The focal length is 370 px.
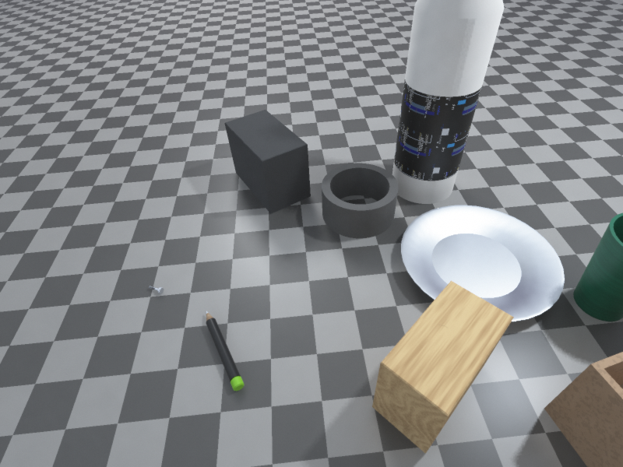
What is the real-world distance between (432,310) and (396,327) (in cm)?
9.5

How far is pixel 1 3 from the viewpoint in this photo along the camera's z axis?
4.789ft

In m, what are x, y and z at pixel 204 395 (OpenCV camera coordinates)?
(-0.099, 0.150, 0.347)

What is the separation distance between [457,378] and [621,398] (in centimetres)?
10.6

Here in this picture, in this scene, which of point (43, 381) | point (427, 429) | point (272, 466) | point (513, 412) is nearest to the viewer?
point (427, 429)

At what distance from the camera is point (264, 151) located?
1.551 feet

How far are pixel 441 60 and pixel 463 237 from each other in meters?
0.209

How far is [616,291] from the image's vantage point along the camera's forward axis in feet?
1.143

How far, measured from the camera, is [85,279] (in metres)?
0.451

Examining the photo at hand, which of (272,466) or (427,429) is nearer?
(427,429)

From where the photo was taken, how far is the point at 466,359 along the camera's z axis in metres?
0.270

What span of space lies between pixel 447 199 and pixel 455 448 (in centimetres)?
32.1

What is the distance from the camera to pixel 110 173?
0.607 m

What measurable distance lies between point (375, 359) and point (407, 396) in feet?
0.307

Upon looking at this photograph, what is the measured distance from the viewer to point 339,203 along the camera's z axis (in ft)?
1.497

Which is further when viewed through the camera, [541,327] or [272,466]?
[541,327]

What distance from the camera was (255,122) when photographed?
52.6 centimetres

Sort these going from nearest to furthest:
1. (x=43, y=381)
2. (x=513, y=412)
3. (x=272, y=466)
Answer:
(x=272, y=466) → (x=513, y=412) → (x=43, y=381)

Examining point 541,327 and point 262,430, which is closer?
point 262,430

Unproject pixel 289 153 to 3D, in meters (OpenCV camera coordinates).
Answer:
(-0.028, -0.101, 0.474)

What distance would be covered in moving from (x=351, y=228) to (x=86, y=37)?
1.122m

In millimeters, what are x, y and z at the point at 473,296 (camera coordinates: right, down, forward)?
(134, 52, 307)

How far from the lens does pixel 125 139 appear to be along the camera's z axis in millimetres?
681
